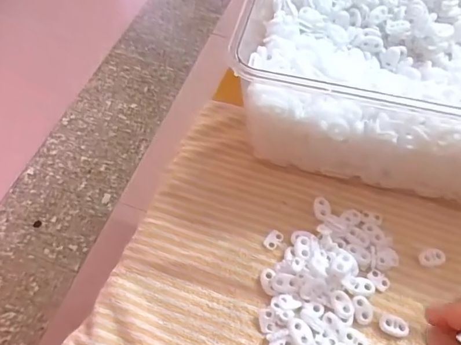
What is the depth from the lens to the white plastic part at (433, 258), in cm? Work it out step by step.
Edge pixels: (418, 257), (445, 257)
Physical size across the view ≈ 2.4 cm
Size in pixels = 445 − 418 = 27 px
Focal length ≈ 410 px
Distance = focal length × physical size ÷ size in pixels = 410 × 2.4 ÷ 27 = 36.4 cm
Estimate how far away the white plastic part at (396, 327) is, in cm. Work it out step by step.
Edge pixels: (378, 321), (409, 332)
Physical size across the view ≈ 2.5 cm
Size in pixels = √((409 − 378)² + (332 − 321)²) = 33 px
Distance = focal length × physical size ÷ size in pixels = 410 × 2.5 ÷ 33 = 31.1 cm
